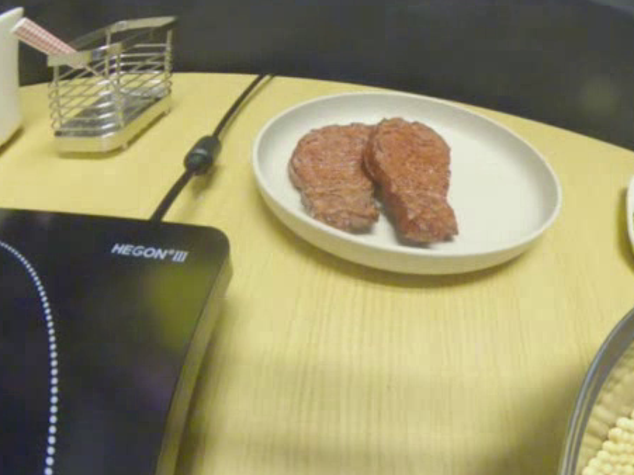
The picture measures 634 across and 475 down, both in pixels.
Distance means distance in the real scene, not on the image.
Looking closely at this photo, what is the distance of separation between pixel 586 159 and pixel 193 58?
497 mm

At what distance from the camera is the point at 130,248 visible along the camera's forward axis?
19.4 cm

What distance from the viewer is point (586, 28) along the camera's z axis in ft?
1.337

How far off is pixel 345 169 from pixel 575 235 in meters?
0.182

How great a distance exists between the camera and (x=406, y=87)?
517 mm

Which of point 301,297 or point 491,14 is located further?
point 491,14

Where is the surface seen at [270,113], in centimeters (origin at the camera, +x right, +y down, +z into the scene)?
(-5.3, -13.5, 42.3)

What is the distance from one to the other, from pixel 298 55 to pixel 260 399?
18.07 inches

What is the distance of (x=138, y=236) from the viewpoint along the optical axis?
199 millimetres

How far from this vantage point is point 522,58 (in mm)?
457

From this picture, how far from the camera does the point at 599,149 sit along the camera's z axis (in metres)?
0.437

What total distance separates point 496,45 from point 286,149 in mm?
304

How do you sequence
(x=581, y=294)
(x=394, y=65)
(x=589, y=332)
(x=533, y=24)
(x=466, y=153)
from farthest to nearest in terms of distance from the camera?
(x=394, y=65) > (x=533, y=24) > (x=466, y=153) > (x=581, y=294) > (x=589, y=332)

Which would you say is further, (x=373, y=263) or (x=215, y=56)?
(x=215, y=56)

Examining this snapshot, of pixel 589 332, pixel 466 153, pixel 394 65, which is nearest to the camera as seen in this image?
pixel 589 332

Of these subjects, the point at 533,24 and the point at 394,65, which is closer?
the point at 533,24

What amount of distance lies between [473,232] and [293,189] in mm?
124

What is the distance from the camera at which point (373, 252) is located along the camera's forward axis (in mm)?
231

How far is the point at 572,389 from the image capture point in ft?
0.634

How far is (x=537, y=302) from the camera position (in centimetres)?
24.3

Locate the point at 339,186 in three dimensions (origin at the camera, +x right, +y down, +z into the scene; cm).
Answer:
(1.3, -3.8, 29.4)

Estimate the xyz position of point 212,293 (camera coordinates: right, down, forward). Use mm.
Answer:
(-43, 23, 180)

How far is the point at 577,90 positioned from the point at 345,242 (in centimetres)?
42.3
